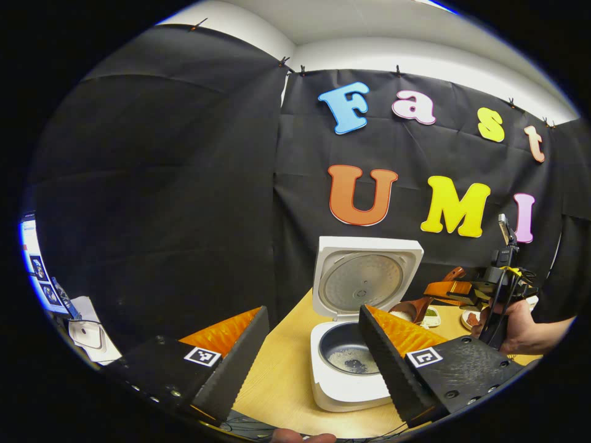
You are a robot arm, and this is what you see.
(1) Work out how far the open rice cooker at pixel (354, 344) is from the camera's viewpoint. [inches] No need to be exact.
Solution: 16 inches
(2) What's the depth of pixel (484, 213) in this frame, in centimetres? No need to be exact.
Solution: 58 centimetres
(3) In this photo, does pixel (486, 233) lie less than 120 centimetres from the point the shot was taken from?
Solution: yes
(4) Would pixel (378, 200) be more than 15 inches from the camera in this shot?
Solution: yes
